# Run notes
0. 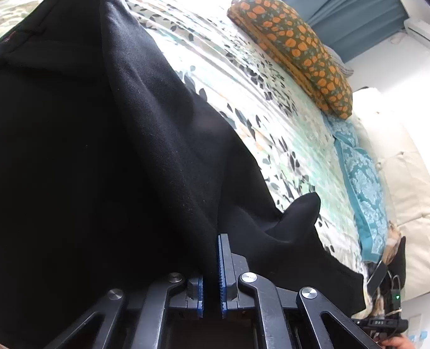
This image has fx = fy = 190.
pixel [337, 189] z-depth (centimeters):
61.2
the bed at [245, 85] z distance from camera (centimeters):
41.1
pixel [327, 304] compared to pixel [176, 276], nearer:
pixel [327, 304]
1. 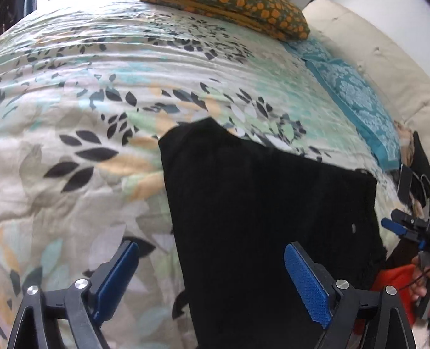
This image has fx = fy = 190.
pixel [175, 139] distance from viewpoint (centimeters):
17.9
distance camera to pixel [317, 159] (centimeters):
34.1
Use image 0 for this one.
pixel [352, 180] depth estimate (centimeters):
79.4
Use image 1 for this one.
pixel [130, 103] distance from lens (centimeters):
23.2
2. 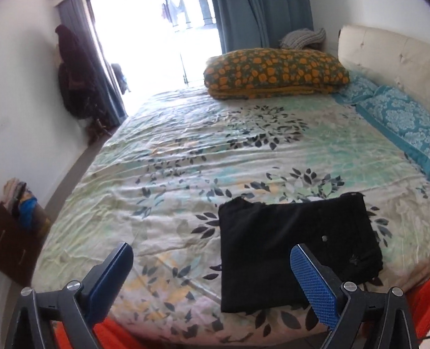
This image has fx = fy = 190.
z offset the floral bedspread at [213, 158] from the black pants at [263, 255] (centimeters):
36.0
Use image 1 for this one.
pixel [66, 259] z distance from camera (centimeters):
11.1
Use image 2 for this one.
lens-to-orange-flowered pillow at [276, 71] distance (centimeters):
99.4
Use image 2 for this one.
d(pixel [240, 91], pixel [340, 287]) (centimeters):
119.6
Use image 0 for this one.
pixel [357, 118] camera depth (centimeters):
120.8
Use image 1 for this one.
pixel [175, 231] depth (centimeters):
15.4
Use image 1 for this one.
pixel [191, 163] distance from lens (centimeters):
16.6
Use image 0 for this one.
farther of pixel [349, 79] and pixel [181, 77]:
pixel [349, 79]
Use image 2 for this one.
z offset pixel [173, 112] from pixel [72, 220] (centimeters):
61.0
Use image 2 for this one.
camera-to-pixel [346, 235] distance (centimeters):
29.4
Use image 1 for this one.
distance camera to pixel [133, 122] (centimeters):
21.5
